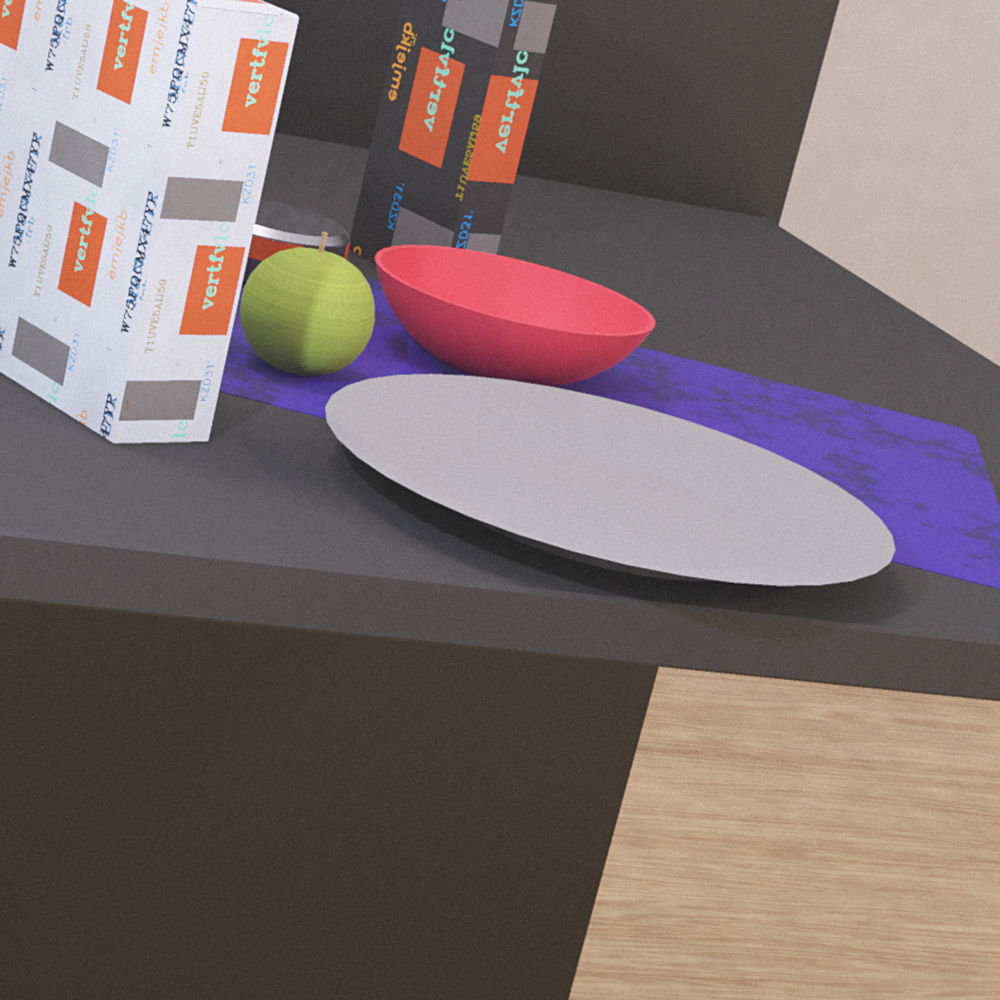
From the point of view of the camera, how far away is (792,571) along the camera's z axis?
1.198 meters

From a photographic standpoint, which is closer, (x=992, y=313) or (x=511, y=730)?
(x=511, y=730)

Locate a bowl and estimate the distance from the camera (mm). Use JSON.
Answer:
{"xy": [514, 299], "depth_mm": 1528}

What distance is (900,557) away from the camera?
4.276 feet

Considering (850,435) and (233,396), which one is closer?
(233,396)

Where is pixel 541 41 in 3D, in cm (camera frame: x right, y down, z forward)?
(2.4, -26.6, 157.8)

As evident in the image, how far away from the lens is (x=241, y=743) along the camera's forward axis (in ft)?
7.059

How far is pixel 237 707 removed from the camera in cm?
213.9

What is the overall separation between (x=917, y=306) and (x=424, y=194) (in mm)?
3571

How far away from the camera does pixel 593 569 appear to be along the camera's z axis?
3.850ft

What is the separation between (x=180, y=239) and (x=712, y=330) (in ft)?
1.953

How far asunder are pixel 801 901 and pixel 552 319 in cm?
156.5

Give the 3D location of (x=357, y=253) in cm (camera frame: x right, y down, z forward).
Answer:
(-8.7, -15.0, 165.6)

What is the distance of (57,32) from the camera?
1.200 meters

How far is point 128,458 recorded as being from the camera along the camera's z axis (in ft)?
3.831

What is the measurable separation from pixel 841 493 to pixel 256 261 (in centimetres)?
37.9

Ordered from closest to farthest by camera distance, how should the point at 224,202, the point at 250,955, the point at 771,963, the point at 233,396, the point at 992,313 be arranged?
the point at 224,202 → the point at 233,396 → the point at 250,955 → the point at 771,963 → the point at 992,313

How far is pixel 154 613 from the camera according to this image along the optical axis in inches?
42.44
